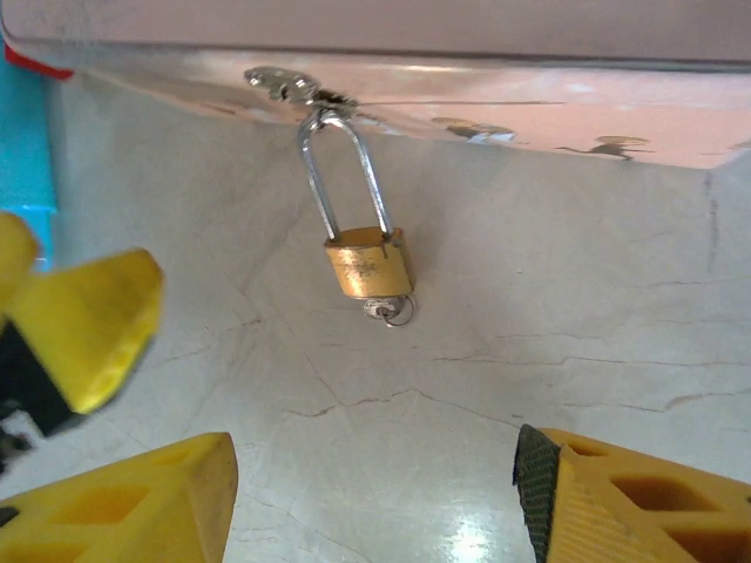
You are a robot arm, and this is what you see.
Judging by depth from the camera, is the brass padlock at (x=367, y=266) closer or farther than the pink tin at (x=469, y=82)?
farther
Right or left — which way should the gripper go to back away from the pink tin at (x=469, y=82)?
left
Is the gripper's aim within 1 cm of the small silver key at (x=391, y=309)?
No.
